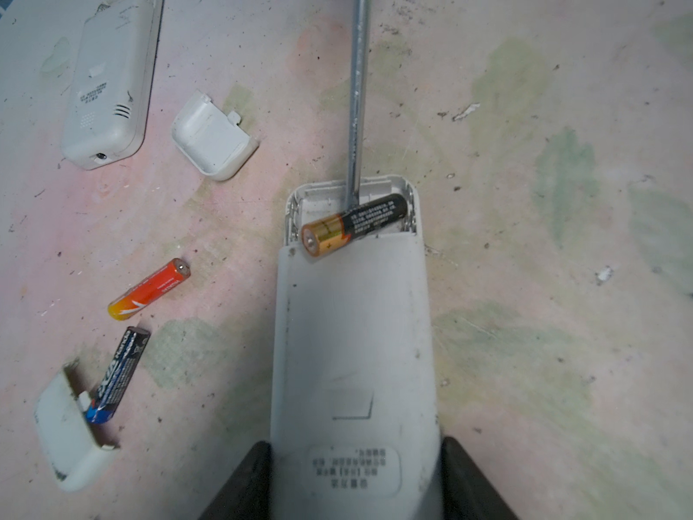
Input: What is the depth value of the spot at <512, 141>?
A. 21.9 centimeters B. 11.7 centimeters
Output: B. 11.7 centimeters
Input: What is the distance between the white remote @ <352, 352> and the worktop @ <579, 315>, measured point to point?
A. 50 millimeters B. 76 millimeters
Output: B. 76 millimeters
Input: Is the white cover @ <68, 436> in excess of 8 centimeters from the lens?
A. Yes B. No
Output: A. Yes
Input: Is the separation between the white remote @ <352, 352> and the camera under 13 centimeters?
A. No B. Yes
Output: B. Yes
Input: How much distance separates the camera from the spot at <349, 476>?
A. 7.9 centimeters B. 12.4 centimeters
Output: A. 7.9 centimeters
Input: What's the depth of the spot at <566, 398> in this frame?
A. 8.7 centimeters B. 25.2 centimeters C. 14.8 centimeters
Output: A. 8.7 centimeters
